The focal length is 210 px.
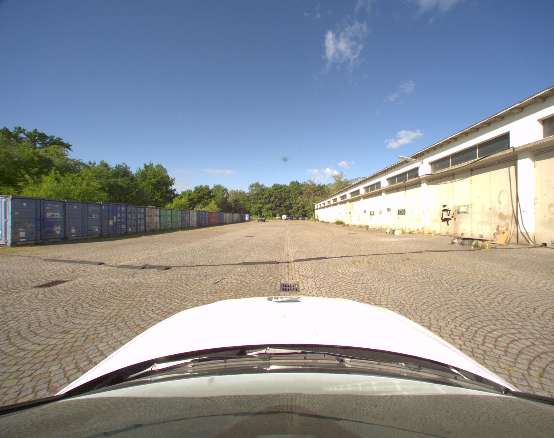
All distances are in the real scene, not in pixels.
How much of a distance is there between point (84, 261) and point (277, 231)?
52.2 ft

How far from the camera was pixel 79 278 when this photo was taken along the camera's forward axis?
5870mm

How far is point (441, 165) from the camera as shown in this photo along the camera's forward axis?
14265mm

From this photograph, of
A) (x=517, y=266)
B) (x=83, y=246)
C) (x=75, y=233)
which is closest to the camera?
(x=517, y=266)

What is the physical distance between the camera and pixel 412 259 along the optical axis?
660cm

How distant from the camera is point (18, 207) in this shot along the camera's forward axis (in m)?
10.6

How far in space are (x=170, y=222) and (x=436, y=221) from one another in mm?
26235

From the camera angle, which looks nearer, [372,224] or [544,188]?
[544,188]

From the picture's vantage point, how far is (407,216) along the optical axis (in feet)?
54.9

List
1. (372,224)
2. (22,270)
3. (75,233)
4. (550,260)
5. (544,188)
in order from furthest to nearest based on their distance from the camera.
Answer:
1. (372,224)
2. (75,233)
3. (544,188)
4. (22,270)
5. (550,260)

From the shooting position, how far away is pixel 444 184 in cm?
1267

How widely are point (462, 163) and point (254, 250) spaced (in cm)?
1160

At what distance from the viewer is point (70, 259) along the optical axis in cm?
799

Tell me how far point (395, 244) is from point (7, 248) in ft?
61.9

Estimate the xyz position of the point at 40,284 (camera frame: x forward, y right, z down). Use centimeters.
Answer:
(528, -612, 168)

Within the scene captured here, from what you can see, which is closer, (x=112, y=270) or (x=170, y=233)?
(x=112, y=270)

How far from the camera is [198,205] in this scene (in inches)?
3083

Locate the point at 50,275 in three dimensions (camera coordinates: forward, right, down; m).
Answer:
(5.99, -6.66, 1.64)

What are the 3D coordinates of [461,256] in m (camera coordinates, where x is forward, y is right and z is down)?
(6.72, 5.84, 1.24)

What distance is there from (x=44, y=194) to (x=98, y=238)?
9892 mm

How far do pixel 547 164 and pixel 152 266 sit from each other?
567 inches

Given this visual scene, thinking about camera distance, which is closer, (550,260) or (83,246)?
(550,260)

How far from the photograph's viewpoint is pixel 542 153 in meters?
7.82
